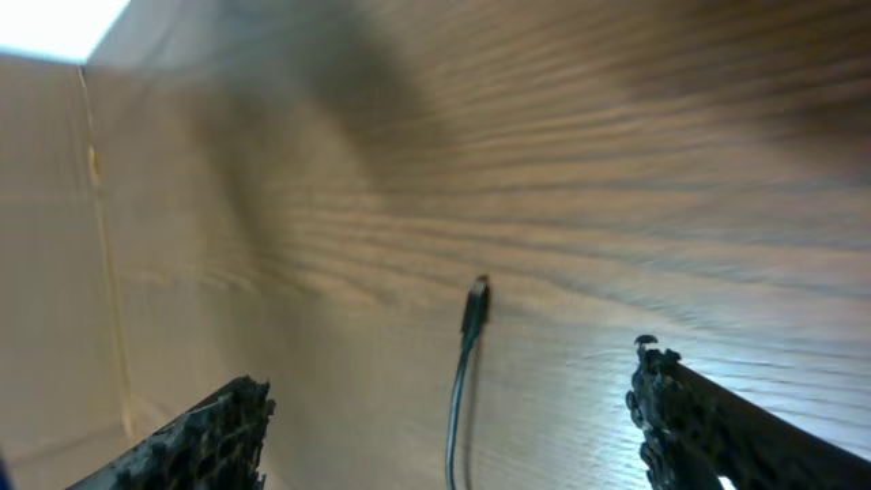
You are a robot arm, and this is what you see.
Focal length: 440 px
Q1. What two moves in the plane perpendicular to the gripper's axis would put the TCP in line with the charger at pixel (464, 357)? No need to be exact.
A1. right by 2 centimetres; down by 8 centimetres

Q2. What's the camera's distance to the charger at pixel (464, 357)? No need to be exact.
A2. 24 centimetres

